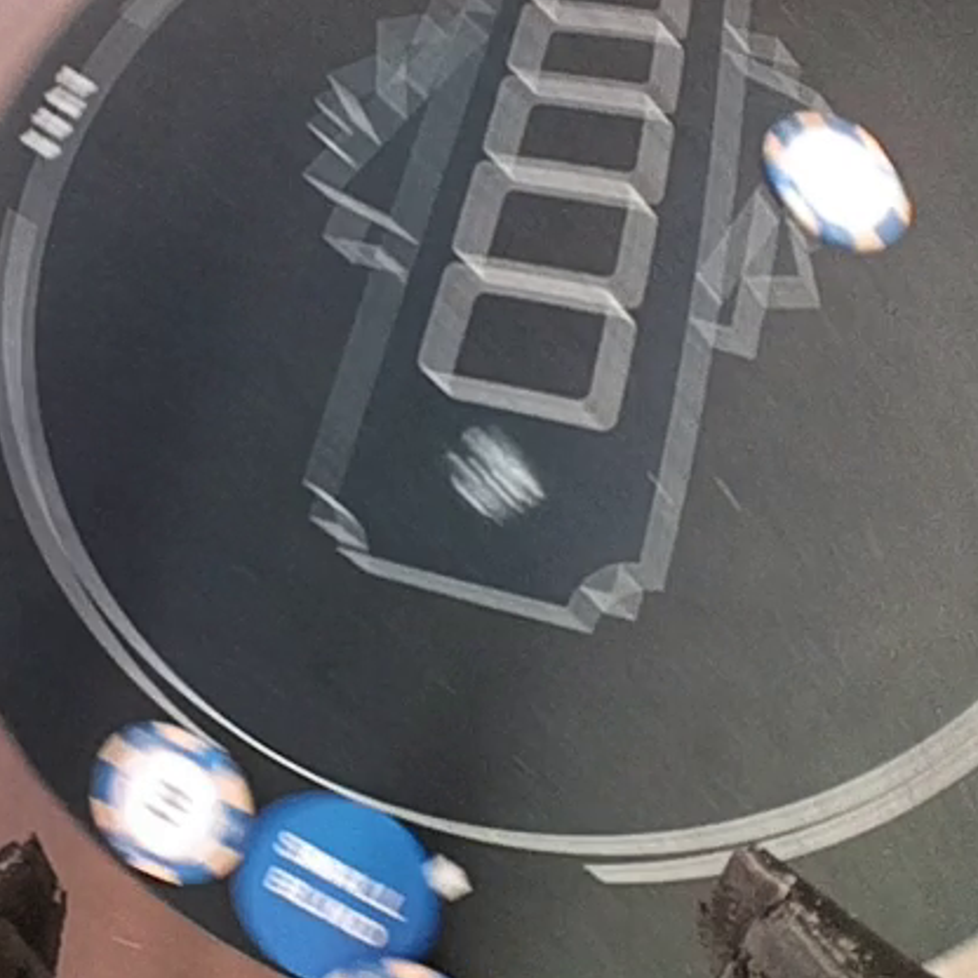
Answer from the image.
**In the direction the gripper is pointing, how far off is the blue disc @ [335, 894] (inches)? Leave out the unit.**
2.2

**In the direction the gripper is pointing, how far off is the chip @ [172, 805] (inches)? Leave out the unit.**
2.9

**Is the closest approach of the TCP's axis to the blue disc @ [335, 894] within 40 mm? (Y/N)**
N

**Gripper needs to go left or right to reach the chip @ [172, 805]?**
left

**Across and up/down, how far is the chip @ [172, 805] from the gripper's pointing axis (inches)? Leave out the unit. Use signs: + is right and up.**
-2.1, -2.5

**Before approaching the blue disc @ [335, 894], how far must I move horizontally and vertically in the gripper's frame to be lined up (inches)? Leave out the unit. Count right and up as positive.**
-0.4, -2.9

